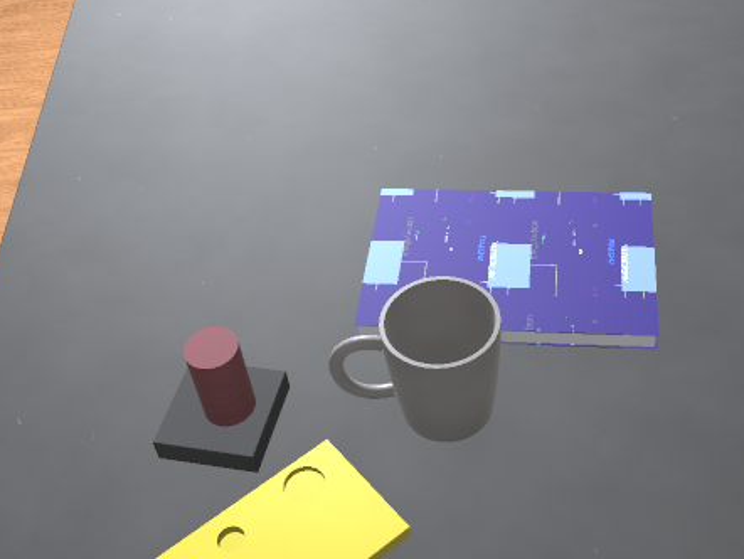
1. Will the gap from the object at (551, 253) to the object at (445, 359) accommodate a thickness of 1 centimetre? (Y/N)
Y
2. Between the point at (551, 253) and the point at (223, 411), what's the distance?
28 centimetres
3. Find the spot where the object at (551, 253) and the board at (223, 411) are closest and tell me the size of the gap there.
6 centimetres
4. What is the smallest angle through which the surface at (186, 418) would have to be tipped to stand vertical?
90°
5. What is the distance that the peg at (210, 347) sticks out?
6 centimetres
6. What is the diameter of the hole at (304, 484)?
3 centimetres
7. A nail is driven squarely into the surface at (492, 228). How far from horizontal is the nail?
90°
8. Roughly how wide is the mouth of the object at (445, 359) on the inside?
7 centimetres
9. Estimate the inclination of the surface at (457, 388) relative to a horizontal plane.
87°
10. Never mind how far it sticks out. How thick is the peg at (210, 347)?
4 centimetres
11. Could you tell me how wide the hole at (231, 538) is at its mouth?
2 centimetres
